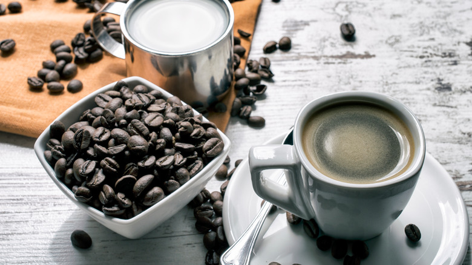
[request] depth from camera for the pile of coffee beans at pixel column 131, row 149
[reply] The camera sees the pile of coffee beans at pixel column 131, row 149 at a depth of 37.6 cm.
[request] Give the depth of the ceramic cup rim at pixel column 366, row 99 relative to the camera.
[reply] The ceramic cup rim at pixel column 366, row 99 is at a depth of 36.2 cm.
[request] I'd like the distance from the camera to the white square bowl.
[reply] Seen from the camera, the white square bowl lies at a depth of 36.3 cm.
